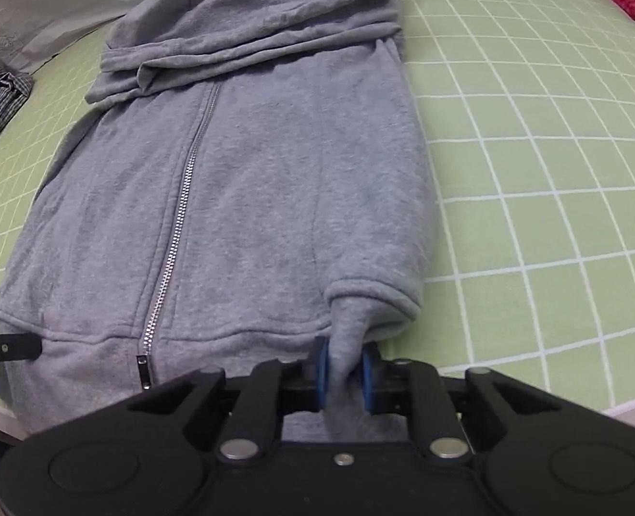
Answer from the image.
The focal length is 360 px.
the spot at <439, 358> distance from the bedsheet located at <580, 164>: 6.5in
camera range to the bedsheet located at <580, 164>: 7.3in
camera-to-spot at <145, 202> distance: 8.9in
which nearer the spot at <439, 358> vs the spot at <270, 36>: the spot at <439, 358>
